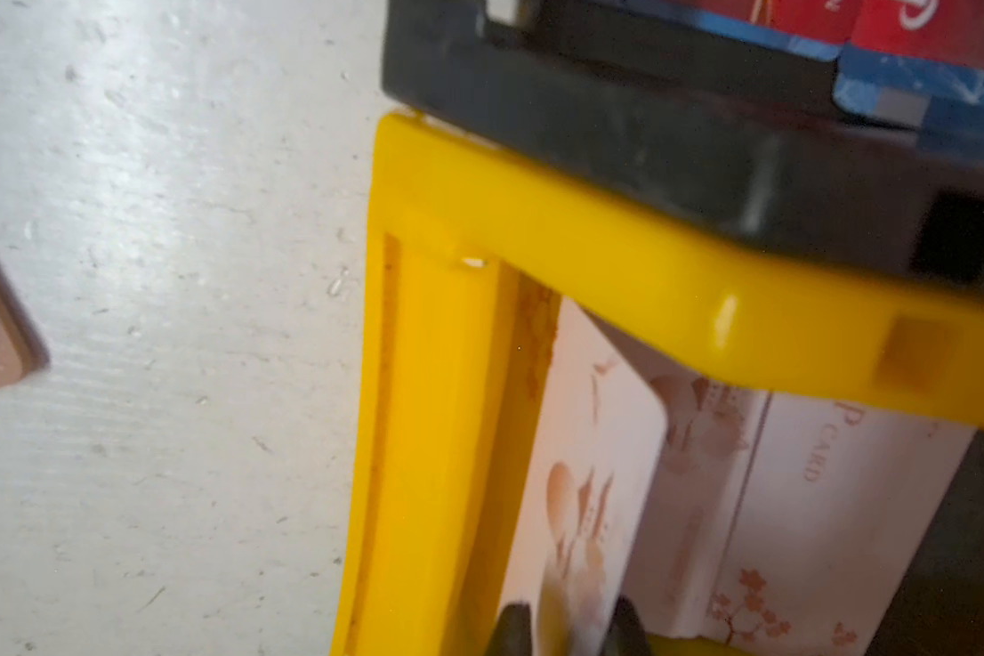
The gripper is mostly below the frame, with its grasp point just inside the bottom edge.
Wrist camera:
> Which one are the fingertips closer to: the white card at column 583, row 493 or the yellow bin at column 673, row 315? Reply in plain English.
Among the white card at column 583, row 493 and the yellow bin at column 673, row 315, the end effector's fingertips are closer to the white card.
